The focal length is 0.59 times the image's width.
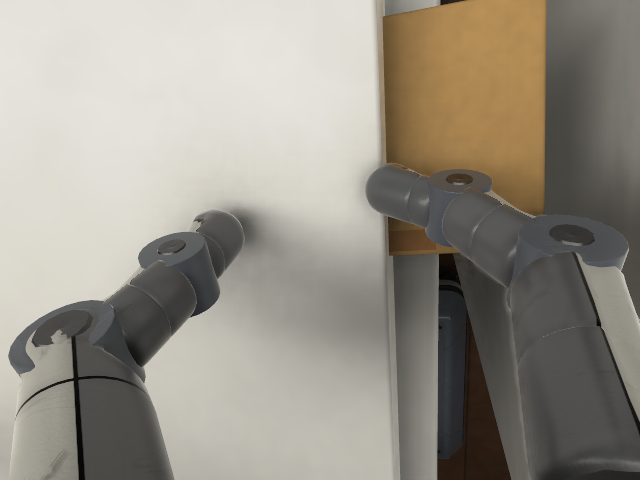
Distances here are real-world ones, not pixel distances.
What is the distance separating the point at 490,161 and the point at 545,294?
0.083 metres

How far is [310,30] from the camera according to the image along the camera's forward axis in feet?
0.380

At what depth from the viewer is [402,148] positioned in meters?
0.139

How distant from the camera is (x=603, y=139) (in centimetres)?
14.6

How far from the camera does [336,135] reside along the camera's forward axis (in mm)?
124

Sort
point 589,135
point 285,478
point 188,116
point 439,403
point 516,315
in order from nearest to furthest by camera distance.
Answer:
point 516,315
point 188,116
point 589,135
point 285,478
point 439,403

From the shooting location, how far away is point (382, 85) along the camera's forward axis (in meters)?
0.128

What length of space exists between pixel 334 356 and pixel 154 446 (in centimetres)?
9.7

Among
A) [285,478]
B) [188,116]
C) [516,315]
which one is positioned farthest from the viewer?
[285,478]

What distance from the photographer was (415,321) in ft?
0.602

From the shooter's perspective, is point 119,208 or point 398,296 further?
point 398,296

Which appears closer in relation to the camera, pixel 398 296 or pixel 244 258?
pixel 244 258

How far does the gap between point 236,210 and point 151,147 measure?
39mm

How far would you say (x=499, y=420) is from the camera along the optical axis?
34.0 cm

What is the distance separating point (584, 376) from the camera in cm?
4.7

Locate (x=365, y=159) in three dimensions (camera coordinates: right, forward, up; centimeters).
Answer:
(1.5, 12.5, 2.6)

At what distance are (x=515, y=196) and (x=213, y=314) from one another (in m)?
0.124

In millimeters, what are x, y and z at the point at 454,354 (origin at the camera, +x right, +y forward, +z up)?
(361, 1030, -307)

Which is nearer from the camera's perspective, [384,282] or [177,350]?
[384,282]

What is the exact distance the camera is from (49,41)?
13.6 centimetres

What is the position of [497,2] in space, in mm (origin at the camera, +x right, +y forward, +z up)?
(57, 123, 76)

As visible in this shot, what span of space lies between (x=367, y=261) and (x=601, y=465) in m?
0.099

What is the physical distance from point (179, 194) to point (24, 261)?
0.296ft
